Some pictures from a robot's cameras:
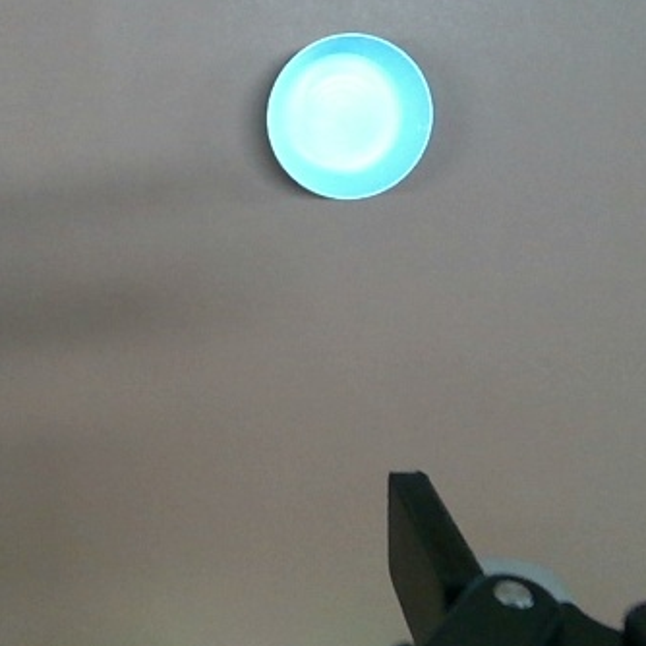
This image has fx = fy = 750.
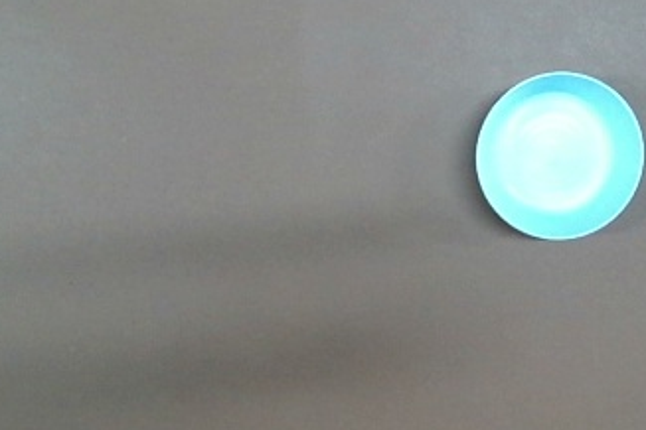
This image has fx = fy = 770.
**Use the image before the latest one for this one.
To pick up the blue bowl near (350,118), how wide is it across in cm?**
12.5 cm

